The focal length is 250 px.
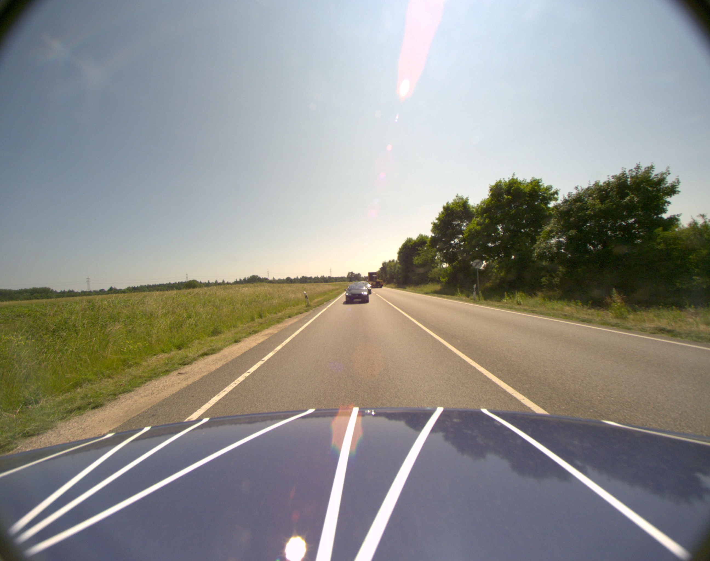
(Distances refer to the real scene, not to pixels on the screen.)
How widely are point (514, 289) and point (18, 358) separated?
2352cm

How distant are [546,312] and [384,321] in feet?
23.4

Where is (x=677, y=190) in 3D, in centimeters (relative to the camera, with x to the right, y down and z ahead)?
(1503, -434, 1167)

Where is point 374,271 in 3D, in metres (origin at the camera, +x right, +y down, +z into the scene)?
(4.75, -3.15, 65.26)

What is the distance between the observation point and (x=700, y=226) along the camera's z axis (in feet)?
29.8

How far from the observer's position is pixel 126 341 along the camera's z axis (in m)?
7.38

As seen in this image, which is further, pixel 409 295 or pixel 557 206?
pixel 409 295

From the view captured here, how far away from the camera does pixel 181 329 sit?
8914 mm

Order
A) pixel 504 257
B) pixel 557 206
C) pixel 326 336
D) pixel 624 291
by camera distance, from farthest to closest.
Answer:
pixel 504 257
pixel 557 206
pixel 624 291
pixel 326 336

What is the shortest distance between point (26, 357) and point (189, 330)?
349 cm

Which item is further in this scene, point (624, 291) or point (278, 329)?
point (624, 291)

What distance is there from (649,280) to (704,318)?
3.38 metres

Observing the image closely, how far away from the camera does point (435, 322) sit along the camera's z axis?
366 inches

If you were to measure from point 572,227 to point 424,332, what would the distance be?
12.3 m

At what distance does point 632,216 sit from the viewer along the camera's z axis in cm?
1227

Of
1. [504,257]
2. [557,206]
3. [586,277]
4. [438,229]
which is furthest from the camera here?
[438,229]

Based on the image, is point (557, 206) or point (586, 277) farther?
point (557, 206)

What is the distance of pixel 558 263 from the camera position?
14788 mm

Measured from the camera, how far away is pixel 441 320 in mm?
9755

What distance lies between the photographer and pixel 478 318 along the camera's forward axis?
9833 mm

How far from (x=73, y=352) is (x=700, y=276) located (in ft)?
63.9

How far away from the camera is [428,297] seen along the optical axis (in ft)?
71.8

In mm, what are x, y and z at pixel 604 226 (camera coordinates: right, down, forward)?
(12710, -2898, 12796)
